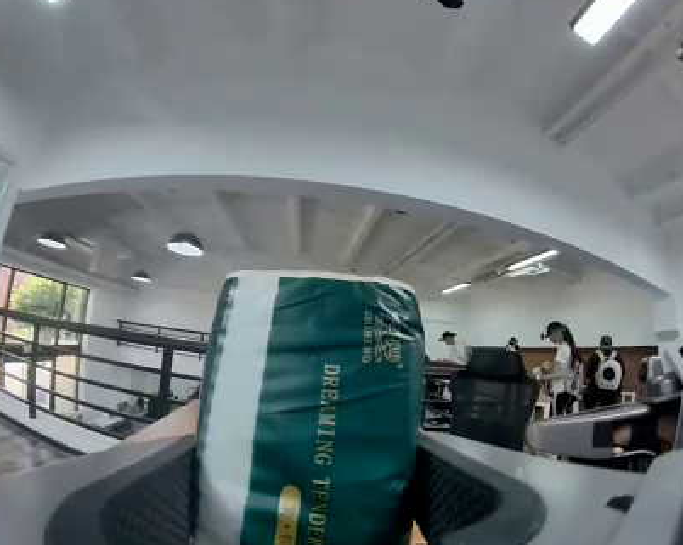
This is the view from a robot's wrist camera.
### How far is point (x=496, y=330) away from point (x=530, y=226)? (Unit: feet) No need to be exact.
Looks like 18 feet.

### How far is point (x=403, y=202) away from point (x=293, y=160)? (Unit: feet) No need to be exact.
Looks like 3 feet.

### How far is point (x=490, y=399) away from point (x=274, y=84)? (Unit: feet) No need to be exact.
Looks like 9 feet.

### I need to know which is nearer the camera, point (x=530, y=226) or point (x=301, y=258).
Point (x=530, y=226) is closest.

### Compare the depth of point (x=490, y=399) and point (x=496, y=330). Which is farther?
That would be point (x=496, y=330).

